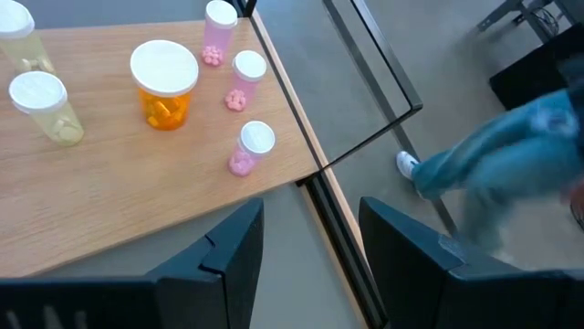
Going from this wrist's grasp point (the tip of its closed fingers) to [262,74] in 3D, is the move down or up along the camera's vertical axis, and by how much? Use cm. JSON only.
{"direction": "up", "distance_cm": 9.1}

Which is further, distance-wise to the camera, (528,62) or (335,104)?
(528,62)

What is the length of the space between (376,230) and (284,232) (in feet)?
0.741

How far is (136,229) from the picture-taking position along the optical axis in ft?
0.733

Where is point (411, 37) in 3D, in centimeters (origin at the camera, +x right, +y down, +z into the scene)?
(87.5, -89.1, 208.0)

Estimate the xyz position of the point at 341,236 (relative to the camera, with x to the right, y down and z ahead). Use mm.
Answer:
(58, 76, 317)

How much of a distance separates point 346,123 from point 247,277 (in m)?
1.346

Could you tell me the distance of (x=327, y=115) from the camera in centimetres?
136.9

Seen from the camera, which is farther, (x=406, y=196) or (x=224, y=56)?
(x=406, y=196)

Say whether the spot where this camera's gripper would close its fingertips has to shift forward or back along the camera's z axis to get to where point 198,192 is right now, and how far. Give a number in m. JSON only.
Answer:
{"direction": "forward", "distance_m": 0.141}

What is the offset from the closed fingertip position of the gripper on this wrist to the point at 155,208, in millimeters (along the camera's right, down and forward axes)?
(-114, 16, 124)

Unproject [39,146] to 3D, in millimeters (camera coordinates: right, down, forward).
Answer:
(-185, -14, 220)

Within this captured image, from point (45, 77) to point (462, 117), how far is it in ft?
7.235

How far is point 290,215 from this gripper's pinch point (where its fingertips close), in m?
0.215

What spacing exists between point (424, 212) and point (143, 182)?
1553 millimetres

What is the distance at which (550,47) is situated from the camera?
181.1cm

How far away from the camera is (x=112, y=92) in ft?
0.832

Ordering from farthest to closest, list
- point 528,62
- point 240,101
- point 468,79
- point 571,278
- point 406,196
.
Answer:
point 468,79 → point 528,62 → point 406,196 → point 240,101 → point 571,278

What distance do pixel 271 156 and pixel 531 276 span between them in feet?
0.820

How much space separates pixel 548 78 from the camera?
1.854 m

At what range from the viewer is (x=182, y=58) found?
21.6cm

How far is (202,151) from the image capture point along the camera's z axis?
0.866 ft

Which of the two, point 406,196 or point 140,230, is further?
point 406,196

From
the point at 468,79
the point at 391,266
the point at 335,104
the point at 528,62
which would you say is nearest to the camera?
the point at 391,266

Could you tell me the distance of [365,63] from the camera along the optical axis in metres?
1.578

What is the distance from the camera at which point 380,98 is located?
5.163 feet

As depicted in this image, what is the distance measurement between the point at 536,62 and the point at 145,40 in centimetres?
242.4
